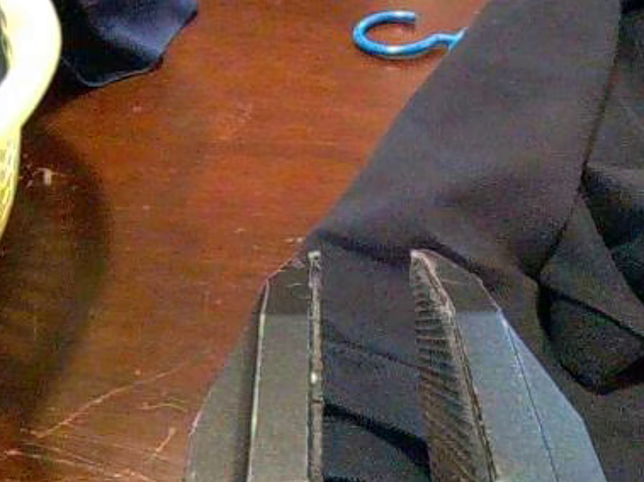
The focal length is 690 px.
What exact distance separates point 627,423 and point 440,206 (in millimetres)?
85

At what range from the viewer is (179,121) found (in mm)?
375

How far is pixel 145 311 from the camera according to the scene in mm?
275

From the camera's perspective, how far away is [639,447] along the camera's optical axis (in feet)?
0.67

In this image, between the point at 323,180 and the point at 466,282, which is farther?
the point at 323,180

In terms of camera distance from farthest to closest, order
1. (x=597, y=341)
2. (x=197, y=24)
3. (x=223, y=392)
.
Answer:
(x=197, y=24)
(x=597, y=341)
(x=223, y=392)

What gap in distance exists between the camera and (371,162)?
258mm

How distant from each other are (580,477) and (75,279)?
0.827 ft

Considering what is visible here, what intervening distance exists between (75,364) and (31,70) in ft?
0.35

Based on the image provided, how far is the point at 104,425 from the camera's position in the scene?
23.6 cm

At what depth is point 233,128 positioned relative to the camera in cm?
36.9

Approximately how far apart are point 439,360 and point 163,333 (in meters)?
0.19

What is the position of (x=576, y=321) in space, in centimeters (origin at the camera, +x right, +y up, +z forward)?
(8.0, -2.5, 22.4)

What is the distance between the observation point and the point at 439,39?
0.42 m

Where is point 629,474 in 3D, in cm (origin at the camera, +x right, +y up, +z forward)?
(8.3, -6.3, 19.6)

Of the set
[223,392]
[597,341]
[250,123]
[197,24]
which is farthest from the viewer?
[197,24]

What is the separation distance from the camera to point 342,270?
23.2 centimetres

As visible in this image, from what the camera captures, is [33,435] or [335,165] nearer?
[33,435]

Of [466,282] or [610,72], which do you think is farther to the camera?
[610,72]

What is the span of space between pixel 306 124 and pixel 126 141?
96 millimetres

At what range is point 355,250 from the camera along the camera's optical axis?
0.23 meters

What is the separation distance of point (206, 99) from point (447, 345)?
1.076ft

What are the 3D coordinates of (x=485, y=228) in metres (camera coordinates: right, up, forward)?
(0.054, 0.004, 0.231)
